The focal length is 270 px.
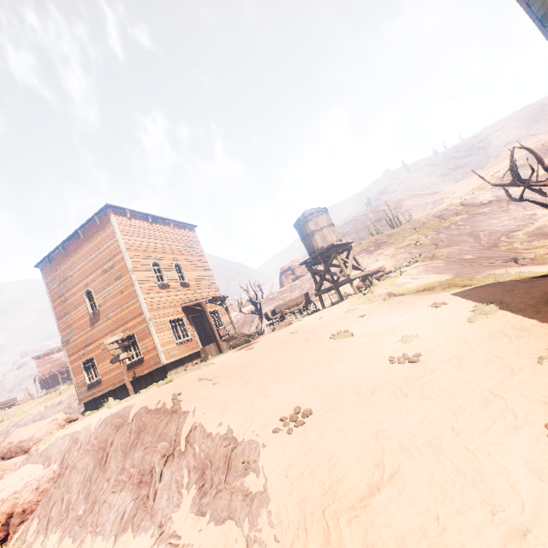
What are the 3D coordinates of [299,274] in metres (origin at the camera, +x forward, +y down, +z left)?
(50.47, 0.08, -4.65)

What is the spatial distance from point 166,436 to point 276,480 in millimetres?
3883

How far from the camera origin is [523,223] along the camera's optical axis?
76.7 feet

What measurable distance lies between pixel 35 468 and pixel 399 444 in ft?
42.2

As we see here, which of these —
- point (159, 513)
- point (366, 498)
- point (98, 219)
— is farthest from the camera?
point (98, 219)

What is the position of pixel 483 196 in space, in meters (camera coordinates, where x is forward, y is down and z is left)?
(32.12, -9.09, -24.55)

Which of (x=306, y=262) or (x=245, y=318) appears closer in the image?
(x=306, y=262)

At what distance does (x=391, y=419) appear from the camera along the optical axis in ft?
15.0

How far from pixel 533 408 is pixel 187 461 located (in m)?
6.23

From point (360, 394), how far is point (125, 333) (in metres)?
12.8

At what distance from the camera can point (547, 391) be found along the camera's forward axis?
13.1ft

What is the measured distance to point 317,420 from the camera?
5.25 metres

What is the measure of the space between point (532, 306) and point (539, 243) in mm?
18266

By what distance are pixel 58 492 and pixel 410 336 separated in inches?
450

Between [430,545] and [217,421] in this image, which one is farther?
[217,421]

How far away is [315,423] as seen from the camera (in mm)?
5215

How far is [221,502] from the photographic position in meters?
4.73

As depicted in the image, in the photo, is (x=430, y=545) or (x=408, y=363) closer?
(x=430, y=545)

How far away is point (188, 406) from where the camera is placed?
294 inches

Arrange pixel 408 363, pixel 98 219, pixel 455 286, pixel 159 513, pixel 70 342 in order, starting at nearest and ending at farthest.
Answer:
pixel 159 513, pixel 408 363, pixel 455 286, pixel 98 219, pixel 70 342

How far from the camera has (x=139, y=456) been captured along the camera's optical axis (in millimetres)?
6910

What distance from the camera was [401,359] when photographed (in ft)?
21.9

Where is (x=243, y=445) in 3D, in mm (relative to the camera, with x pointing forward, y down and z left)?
(5336, 3343, 592)
